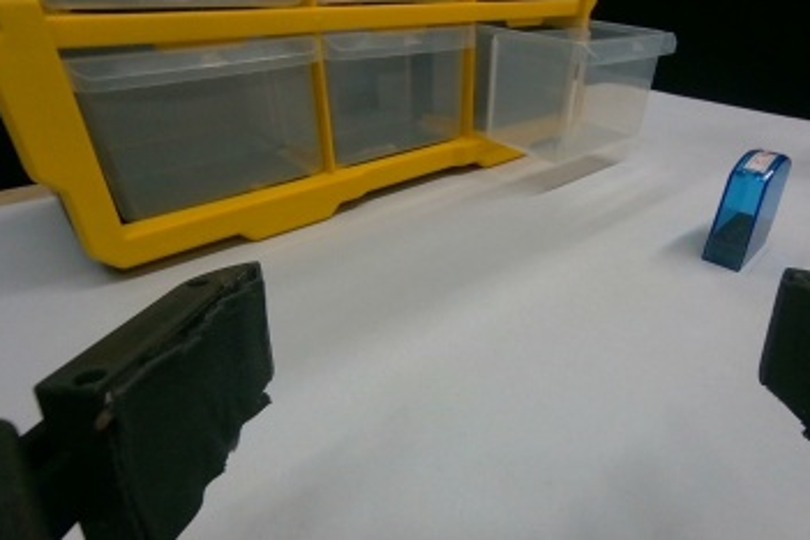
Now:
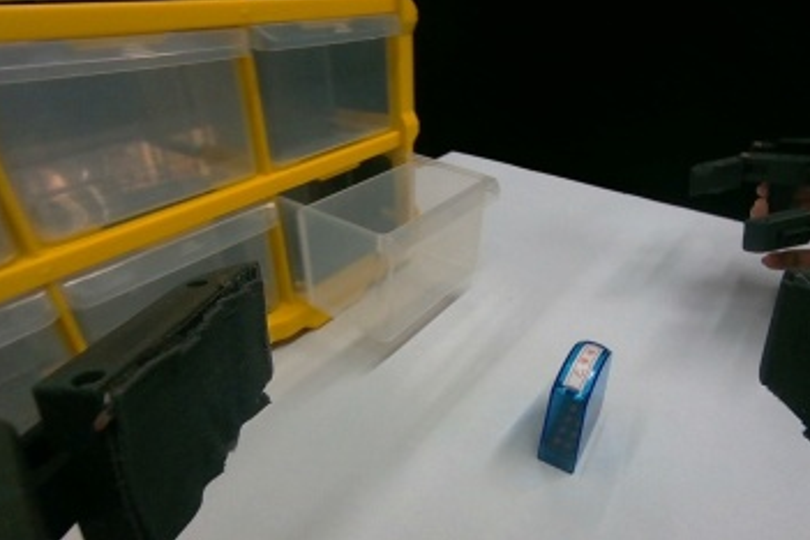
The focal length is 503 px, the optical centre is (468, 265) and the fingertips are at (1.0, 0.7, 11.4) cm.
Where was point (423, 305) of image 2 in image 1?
[591, 144]
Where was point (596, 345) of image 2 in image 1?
[770, 153]
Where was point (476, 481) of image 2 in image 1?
[641, 265]
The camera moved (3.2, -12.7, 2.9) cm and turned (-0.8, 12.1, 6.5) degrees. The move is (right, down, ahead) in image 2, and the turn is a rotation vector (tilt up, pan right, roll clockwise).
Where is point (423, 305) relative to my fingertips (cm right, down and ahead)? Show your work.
Match in image 1: (591, 144)
Lens distortion: small
Corrected for the turn = (591, 144) rotated by (0.8, -12.1, -6.5) degrees = (468, 133)
Disparity in y = 133 - 305 = -172 px
Pixels from centre = 133 - 265 = -132 px
Depth = (focal length · move down - pixels from centre · move ahead) / disparity = (503 · (-12.7) - (-132) · 2.9) / (-172) = (-6388.1 - (-382.8)) / (-172) = -6005.3 / (-172) = 34.9 cm
Right of the camera = (x - centre x) · depth / focal length = (423 - 468) · 34.9 / 503 = -3.1 cm
Down from the camera = (y - centre y) · depth / focal length = (305 - 265) · 34.9 / 503 = 2.8 cm
From the fingertips = (right, down, depth) - fingertips = (-3.1, 2.8, 34.9) - (1.0, 0.7, 11.4) = (-4.1, 2.1, 23.5) cm
Would the fingertips close on that exact spot? no
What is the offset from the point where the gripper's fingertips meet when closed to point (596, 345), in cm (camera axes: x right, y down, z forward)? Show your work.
Match in image 1: (770, 153)
Lens distortion: small
Corrected for the turn = (770, 153) rotated by (0.8, -12.1, -6.5) degrees = (628, 131)
Disparity in y = 131 - 345 = -214 px
Pixels from centre = 131 - 265 = -134 px
Depth = (focal length · move down - pixels from centre · move ahead) / disparity = (503 · (-12.7) - (-134) · 2.9) / (-214) = (-6388.1 - (-388.6)) / (-214) = -5999.5 / (-214) = 28.0 cm
Right of the camera = (x - centre x) · depth / focal length = (596 - 468) · 28.0 / 503 = 7.1 cm
Down from the camera = (y - centre y) · depth / focal length = (345 - 265) · 28.0 / 503 = 4.5 cm
From the fingertips = (right, down, depth) - fingertips = (7.1, 4.5, 28.0) - (1.0, 0.7, 11.4) = (6.1, 3.8, 16.6) cm
Would the fingertips close on that exact spot? no
